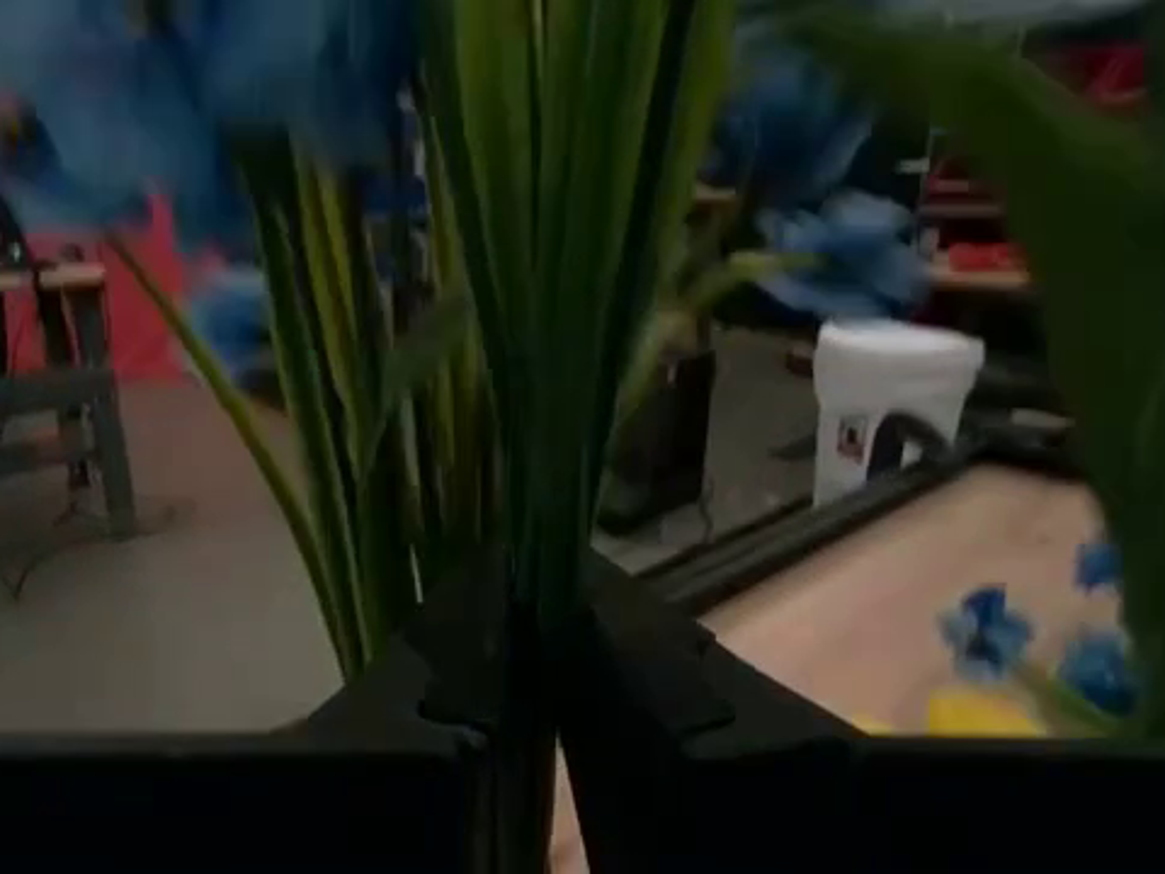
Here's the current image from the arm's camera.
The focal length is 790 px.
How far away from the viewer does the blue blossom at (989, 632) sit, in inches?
Its depth is about 13.1 in.
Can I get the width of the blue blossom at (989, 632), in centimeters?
Somewhere near 3.0 cm.
